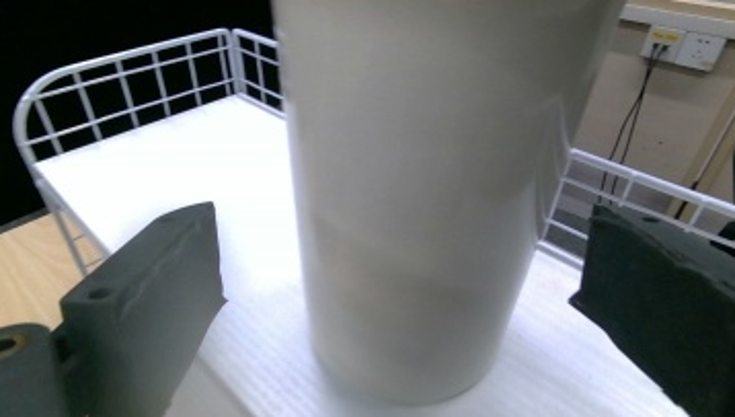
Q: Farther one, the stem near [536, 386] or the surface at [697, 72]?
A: I'd need a view that shows the stem, and this one doesn't.
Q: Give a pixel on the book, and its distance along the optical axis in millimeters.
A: I don't see any book in this image.
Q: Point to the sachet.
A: I can't see the sachet here.
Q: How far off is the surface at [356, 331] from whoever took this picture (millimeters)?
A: 138 mm
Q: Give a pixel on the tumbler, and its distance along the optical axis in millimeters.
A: [419, 159], 96 mm
